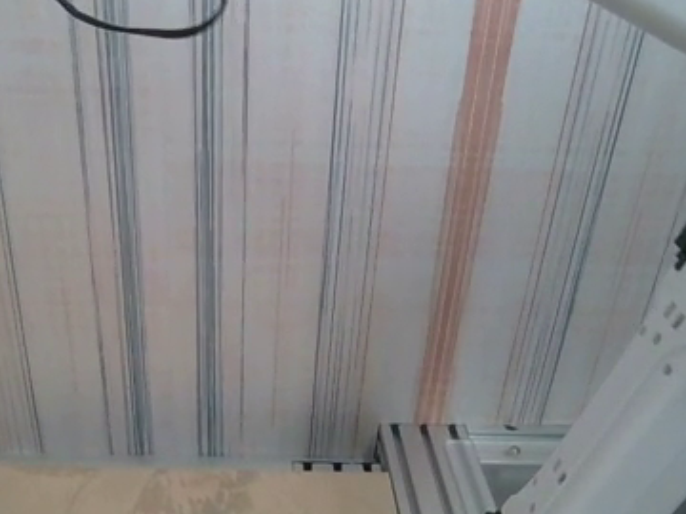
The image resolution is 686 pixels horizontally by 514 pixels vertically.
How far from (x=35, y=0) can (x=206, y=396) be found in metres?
0.392

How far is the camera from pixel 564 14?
61.8cm

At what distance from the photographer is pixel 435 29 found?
2.002 feet

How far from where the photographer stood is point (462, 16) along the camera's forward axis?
23.96 inches

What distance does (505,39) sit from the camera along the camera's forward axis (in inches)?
24.40

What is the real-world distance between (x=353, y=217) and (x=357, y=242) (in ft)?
0.080

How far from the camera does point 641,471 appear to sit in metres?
0.368

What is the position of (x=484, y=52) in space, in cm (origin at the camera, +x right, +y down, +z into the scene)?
(11.1, -16.2, 62.2)

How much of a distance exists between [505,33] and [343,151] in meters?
0.156

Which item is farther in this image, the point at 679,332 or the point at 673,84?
the point at 673,84

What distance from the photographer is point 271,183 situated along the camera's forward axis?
25.53 inches

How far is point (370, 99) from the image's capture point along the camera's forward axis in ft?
2.059

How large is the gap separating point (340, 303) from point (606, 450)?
0.362m

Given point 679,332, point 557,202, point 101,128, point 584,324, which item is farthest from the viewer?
point 584,324

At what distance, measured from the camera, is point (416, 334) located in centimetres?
72.9

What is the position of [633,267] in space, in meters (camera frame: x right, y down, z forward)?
(0.268, 0.011, 0.723)

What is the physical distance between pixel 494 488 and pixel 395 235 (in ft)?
0.846

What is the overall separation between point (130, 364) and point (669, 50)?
1.789ft

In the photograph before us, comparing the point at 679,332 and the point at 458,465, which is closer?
the point at 679,332

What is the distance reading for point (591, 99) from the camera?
0.650 m

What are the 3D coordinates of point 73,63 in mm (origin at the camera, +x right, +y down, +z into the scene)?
(-216, -155, 587)

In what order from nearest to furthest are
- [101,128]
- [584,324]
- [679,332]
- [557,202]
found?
[679,332]
[101,128]
[557,202]
[584,324]

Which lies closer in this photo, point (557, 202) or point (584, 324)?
point (557, 202)
